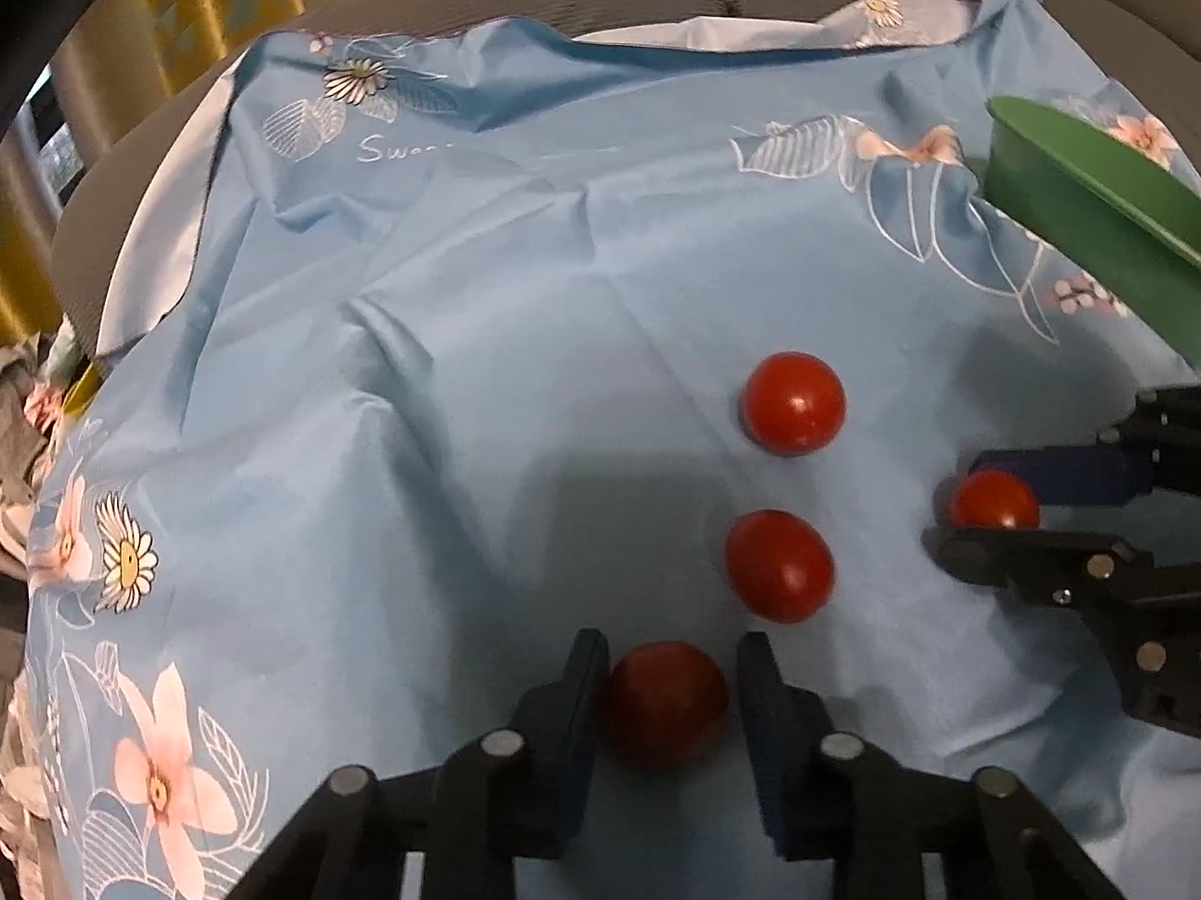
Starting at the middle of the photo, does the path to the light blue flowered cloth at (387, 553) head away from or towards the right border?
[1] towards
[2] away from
[2]
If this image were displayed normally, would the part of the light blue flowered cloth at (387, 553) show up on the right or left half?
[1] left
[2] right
[1]
